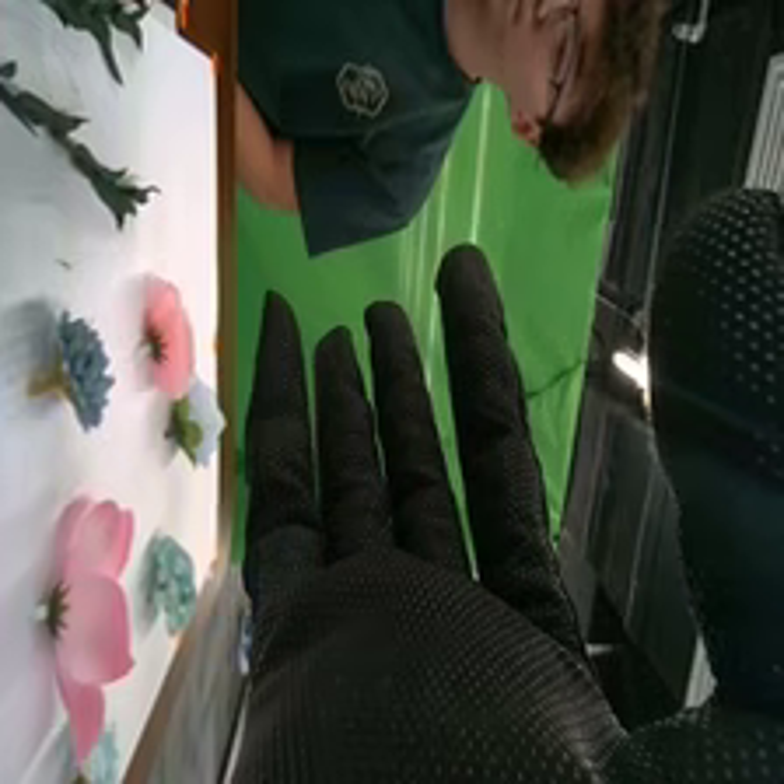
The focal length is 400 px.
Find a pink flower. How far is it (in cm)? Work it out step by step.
Location: (89, 624)
Edges: (50, 630), (127, 630)
Span in the image = 127 - 50 = 77 px
True span ~ 3.9 cm
Distance from the camera = focal length * true span / span in the image = 400 * 3.9 / 77 = 20.3 cm
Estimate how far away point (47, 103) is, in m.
0.181
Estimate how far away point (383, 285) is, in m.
1.315
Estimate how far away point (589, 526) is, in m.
2.291
